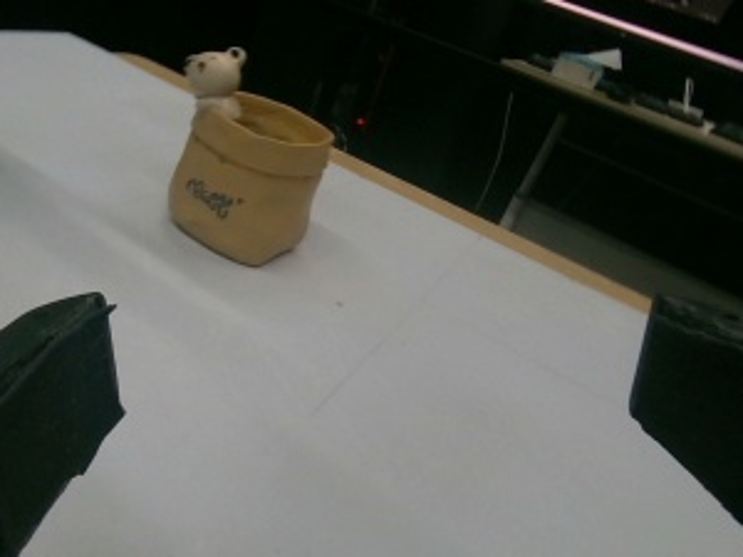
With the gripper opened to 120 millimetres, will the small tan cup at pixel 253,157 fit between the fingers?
Yes.
